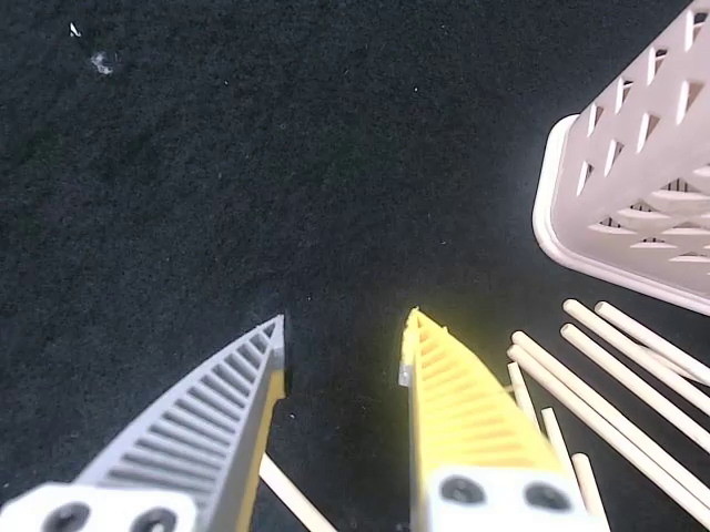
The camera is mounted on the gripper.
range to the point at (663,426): 19 cm
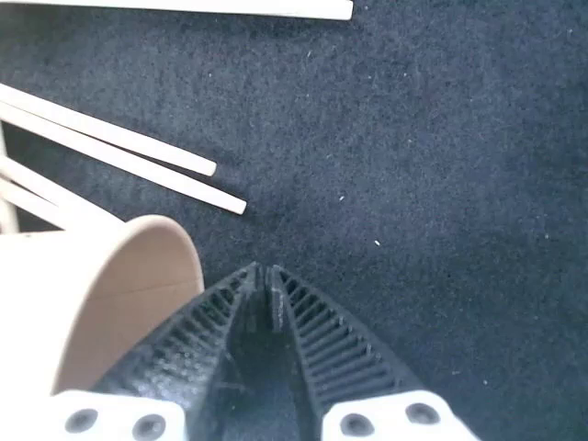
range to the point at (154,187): 16 cm
